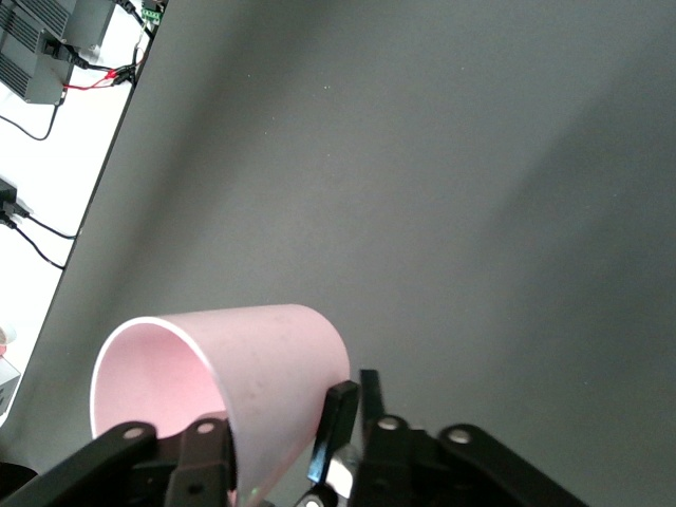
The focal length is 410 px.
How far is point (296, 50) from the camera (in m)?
0.502
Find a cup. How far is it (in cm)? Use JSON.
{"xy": [270, 354], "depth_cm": 13.4}
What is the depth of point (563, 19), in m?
0.412
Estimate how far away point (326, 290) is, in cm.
57.8
